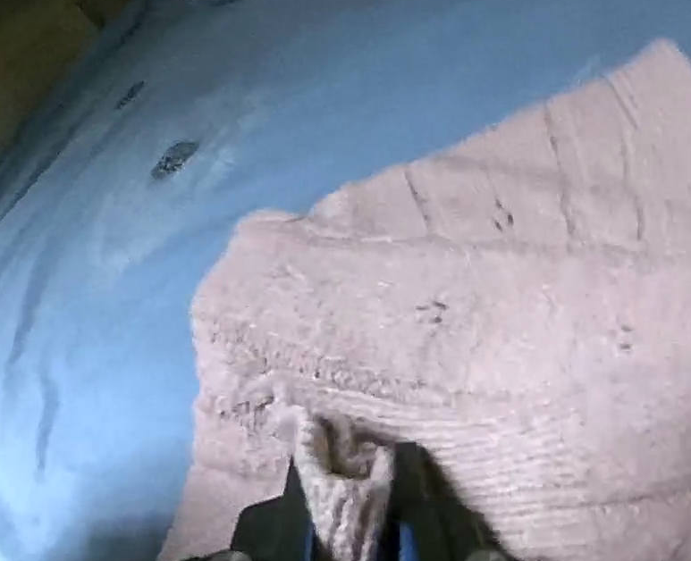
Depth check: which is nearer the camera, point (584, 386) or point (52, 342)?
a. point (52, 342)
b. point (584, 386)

b

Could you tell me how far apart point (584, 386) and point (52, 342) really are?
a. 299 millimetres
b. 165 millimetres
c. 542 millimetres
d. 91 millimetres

a

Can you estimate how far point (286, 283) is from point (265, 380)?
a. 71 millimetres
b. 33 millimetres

b

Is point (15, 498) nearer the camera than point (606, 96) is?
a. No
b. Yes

a

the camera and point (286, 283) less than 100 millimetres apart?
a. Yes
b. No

b

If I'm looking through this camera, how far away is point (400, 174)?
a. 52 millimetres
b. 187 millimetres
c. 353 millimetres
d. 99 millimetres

b

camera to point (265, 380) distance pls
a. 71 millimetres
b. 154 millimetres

b

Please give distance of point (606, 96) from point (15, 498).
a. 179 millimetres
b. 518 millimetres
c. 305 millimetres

c

